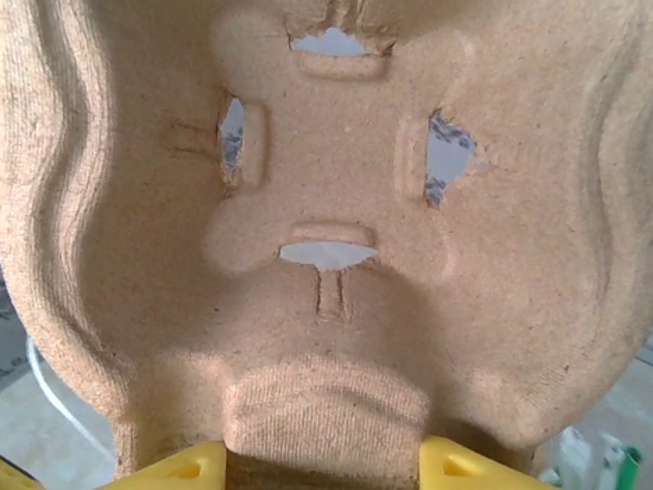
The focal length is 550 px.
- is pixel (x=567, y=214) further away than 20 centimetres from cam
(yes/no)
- no
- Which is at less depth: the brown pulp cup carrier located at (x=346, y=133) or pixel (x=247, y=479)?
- pixel (x=247, y=479)
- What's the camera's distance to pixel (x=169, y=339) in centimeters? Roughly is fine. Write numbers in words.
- nine centimetres
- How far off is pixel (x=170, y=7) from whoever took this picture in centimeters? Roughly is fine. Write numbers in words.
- ten centimetres
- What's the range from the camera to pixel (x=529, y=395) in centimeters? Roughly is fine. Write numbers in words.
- nine centimetres
